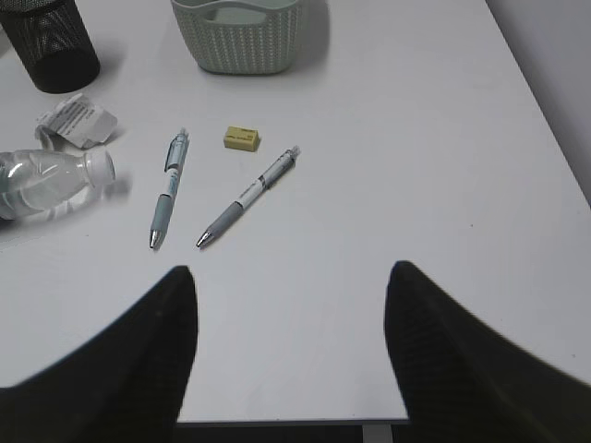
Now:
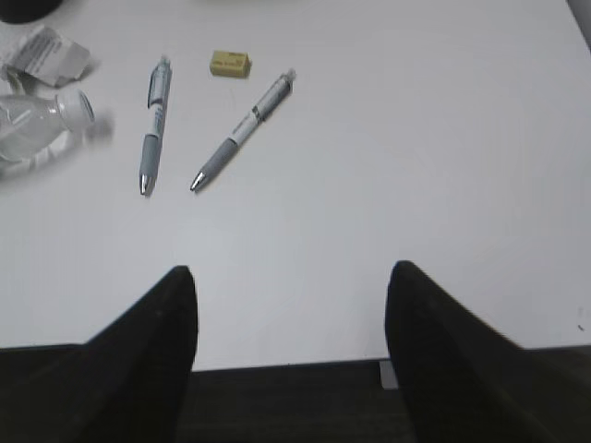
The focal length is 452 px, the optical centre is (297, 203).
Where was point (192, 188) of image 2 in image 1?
[198, 245]
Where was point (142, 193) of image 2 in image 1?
[151, 247]
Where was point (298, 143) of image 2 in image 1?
[299, 210]
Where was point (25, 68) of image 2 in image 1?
[57, 130]
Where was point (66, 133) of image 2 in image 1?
[87, 188]
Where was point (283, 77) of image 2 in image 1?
[288, 152]
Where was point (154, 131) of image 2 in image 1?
[169, 192]
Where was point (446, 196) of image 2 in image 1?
[434, 266]
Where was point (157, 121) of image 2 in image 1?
[172, 183]
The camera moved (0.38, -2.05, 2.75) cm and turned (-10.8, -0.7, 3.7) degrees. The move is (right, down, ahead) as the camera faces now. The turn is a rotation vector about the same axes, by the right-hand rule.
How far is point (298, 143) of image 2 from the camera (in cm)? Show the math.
Match in image 1: (299, 210)
Lens distortion: small
Corrected for the turn = (299, 210) rotated by (10.8, 0.7, -3.7) degrees = (302, 124)
Disparity in y = 124 − 143 = -19 px
Pixels from centre = 124 − 203 = -79 px
Depth = (focal length × move down − pixels from centre × move ahead) / disparity = (452 × (-2.05) − (-79) × 2.75) / (-19) = (-926.6 − (-217.25)) / (-19) = -709.35 / (-19) = 37.3 cm
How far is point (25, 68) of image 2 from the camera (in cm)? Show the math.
Match in image 1: (57, 130)
Lens distortion: small
Corrected for the turn = (57, 130) rotated by (10.8, 0.7, -3.7) degrees = (46, 56)
Disparity in x = 46 − 25 = 21 px
Pixels from centre = 46 − 297 = -251 px
Depth = (focal length × move right − pixels from centre × move ahead) / disparity = (452 × 0.38 − (-251) × 2.75) / 21 = (171.76 − (-690.25)) / 21 = 862.01 / 21 = 41.0 cm
